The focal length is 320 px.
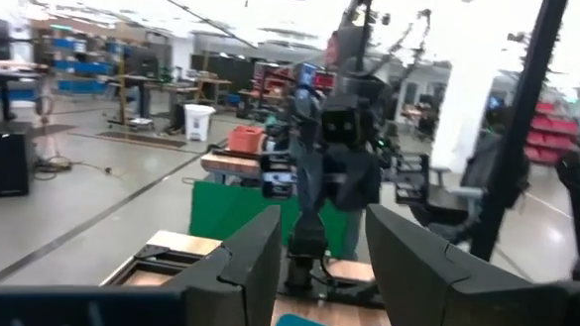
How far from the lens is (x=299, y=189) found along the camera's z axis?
36.4cm

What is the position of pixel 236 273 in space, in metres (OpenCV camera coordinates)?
(-0.010, 0.021, 0.062)

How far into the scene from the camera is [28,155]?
2.957m

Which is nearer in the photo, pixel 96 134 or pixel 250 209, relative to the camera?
pixel 250 209

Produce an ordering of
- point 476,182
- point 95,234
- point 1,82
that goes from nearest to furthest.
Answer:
point 476,182 < point 95,234 < point 1,82

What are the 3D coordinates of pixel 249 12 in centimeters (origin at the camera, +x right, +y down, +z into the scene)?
(-61.3, -228.5, 486.7)

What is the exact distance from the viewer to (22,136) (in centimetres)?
288.2

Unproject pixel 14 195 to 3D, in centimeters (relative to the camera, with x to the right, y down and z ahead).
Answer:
(-250.4, 29.7, 294.5)

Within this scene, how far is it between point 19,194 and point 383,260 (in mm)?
3821

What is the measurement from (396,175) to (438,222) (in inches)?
74.11

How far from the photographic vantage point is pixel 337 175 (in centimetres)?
35.3

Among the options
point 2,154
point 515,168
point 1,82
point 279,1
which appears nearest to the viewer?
point 515,168

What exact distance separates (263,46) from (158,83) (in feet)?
5.960

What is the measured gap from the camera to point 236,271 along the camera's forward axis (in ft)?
0.206

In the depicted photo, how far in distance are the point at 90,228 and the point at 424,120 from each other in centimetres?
449.8

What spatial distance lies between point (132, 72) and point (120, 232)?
11.122 feet

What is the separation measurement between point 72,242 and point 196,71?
3543mm

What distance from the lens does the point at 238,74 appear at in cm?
519.2

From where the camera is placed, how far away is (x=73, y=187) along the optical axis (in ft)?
10.668

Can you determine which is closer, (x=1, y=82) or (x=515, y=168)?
(x=515, y=168)

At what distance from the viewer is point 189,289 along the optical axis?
3.7 centimetres

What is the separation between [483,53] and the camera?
3705 mm

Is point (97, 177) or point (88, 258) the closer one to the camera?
point (88, 258)
